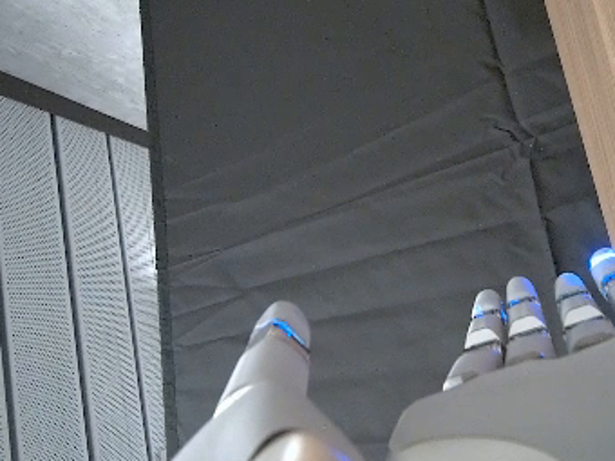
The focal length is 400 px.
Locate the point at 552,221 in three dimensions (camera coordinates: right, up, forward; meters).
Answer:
(0.355, 0.015, 0.518)

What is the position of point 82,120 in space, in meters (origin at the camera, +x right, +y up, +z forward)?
(-0.801, 0.372, 1.823)

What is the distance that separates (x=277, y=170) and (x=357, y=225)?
0.206 meters

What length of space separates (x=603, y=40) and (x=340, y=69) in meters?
0.527

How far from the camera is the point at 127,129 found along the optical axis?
1.969m

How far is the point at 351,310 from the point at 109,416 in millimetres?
1200

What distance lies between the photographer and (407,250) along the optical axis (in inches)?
25.81

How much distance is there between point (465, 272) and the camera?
1.928 ft

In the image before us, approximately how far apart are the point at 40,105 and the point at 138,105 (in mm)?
293

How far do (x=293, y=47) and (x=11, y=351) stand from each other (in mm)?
1165

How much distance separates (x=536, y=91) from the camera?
0.556m

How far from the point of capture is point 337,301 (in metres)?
0.720

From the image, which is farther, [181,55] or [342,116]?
[181,55]

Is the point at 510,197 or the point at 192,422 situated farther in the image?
the point at 192,422

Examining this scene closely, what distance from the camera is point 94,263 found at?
66.08 inches

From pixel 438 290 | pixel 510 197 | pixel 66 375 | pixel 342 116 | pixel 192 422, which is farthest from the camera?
pixel 66 375

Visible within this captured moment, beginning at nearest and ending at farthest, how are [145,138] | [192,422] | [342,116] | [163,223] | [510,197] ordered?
[510,197], [342,116], [192,422], [163,223], [145,138]

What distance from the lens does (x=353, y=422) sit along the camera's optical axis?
2.128ft

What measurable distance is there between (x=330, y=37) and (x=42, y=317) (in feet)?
4.034

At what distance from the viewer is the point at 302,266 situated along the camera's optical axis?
769 millimetres

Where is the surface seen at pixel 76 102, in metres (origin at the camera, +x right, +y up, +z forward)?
(-0.816, 0.433, 1.824)

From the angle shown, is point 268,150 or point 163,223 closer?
point 268,150

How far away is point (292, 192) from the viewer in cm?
80.6
